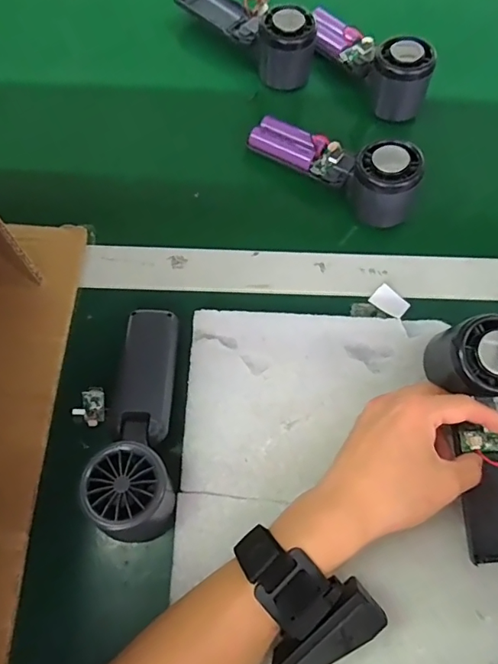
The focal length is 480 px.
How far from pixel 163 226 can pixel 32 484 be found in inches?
11.62

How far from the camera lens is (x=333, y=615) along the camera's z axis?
0.901ft

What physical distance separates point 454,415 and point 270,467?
129mm

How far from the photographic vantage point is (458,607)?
1.010ft

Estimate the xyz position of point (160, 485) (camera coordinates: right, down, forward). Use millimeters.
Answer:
(-55, 95, 293)

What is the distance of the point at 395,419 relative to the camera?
294 mm

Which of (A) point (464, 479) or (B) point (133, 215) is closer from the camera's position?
(A) point (464, 479)

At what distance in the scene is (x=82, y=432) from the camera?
0.355m

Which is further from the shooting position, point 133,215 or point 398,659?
point 133,215

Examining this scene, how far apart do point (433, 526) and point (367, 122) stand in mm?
397

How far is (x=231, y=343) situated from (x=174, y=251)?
0.105m

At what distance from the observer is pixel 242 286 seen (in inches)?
16.11

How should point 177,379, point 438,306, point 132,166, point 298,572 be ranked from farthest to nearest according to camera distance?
1. point 132,166
2. point 438,306
3. point 177,379
4. point 298,572

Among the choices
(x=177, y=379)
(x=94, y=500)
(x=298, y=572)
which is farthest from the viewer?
(x=177, y=379)

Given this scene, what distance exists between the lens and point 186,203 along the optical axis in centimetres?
51.4

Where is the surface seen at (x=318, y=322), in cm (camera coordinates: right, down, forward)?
(5.5, -0.8, 38.2)

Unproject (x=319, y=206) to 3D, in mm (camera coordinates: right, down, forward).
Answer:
(68, -121, 469)

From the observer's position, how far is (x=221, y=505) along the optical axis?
0.330 metres

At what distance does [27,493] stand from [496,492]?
327mm

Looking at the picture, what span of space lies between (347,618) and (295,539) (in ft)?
0.185

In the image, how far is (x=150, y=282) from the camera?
0.406 meters

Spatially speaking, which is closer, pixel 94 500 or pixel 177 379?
pixel 94 500

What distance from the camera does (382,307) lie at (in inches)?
15.93
